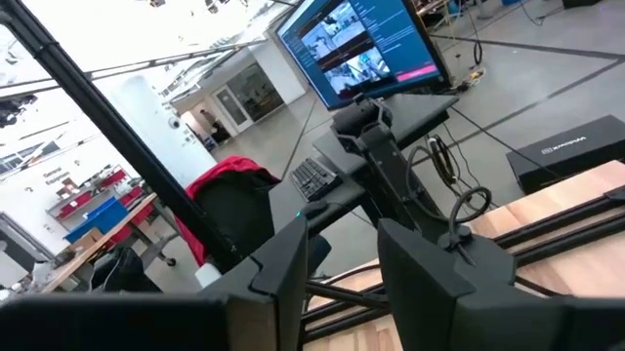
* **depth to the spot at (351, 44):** 1.04 metres
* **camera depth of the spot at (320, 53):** 1.21 metres
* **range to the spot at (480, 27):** 5.23 metres
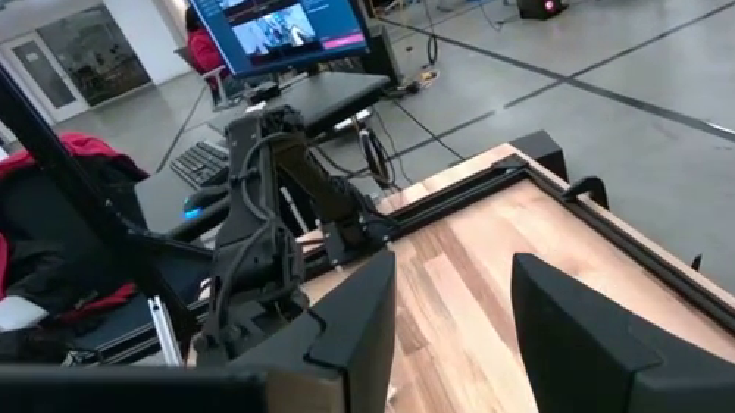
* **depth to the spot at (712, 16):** 3.34 metres
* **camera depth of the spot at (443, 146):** 3.25 metres
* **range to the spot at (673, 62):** 2.99 metres
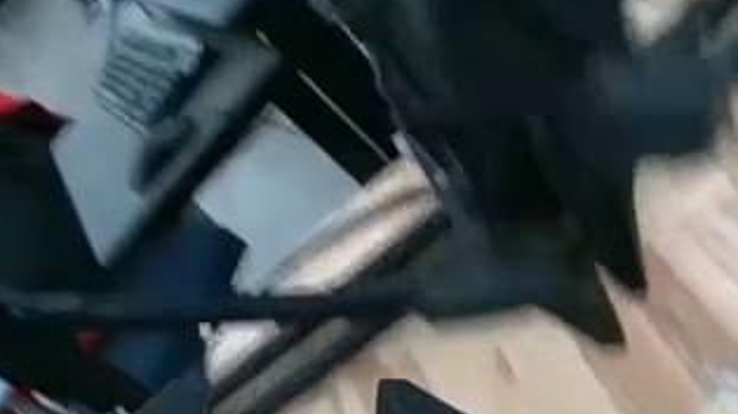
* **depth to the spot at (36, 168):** 1.56 metres
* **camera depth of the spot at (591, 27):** 0.27 metres
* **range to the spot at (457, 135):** 0.34 metres
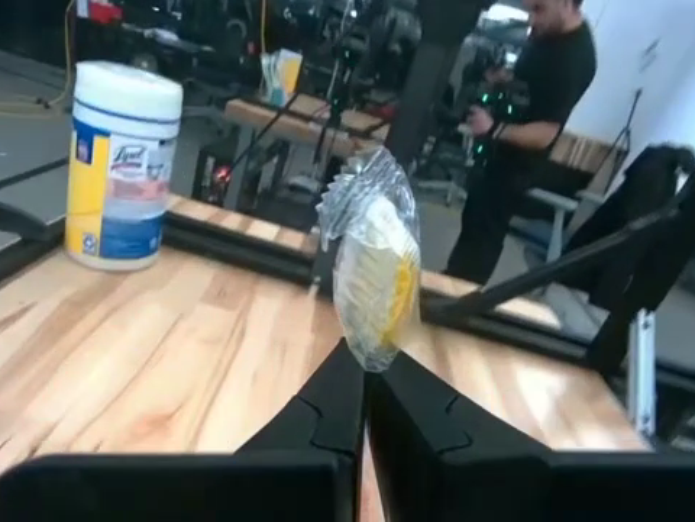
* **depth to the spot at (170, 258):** 0.59 metres
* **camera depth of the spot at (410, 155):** 0.55 metres
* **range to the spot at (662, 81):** 4.20 metres
